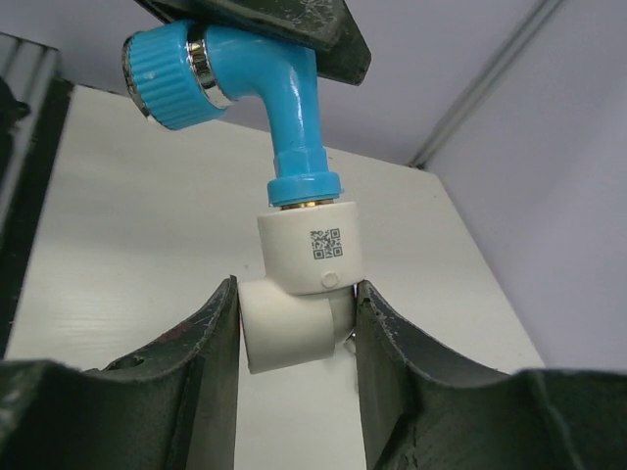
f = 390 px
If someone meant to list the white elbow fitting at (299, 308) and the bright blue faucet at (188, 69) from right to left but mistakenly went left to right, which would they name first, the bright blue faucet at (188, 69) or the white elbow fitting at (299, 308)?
the bright blue faucet

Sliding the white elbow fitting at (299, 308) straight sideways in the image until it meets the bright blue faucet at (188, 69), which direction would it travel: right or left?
left

